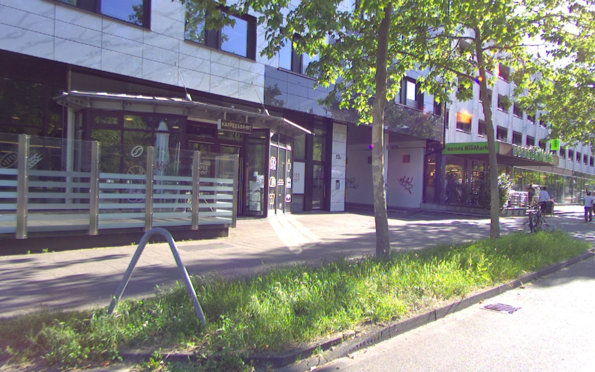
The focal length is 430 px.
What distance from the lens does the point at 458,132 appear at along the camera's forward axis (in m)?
32.9

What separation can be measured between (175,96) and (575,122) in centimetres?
2055

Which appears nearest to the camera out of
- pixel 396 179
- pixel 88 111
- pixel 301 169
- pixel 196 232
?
pixel 196 232

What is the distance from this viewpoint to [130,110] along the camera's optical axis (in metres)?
12.3

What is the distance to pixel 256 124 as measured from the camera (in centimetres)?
1471

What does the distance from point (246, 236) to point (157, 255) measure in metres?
3.23

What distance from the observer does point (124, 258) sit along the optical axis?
296 inches

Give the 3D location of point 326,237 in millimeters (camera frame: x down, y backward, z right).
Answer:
(1313, -11374, 760)

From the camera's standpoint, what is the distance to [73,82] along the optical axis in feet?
41.2

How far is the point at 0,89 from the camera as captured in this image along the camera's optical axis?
12151 mm

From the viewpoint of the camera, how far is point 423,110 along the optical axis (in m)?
24.5

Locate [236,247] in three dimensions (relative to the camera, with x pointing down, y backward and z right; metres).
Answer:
(1.26, -9.09, -1.30)

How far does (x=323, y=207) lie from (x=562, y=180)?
36247 millimetres

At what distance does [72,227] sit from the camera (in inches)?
325

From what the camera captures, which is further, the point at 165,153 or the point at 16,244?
the point at 165,153

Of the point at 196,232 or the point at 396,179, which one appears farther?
the point at 396,179

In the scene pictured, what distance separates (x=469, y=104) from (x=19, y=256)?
3339cm

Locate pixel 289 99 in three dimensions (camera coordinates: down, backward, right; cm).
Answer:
(-332, -1710, -31)

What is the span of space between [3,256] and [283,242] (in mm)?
5609

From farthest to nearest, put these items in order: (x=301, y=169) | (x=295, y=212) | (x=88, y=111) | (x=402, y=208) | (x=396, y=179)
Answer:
1. (x=396, y=179)
2. (x=402, y=208)
3. (x=301, y=169)
4. (x=295, y=212)
5. (x=88, y=111)

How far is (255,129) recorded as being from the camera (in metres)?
15.3

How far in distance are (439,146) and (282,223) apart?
16205mm

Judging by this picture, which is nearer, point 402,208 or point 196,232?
point 196,232
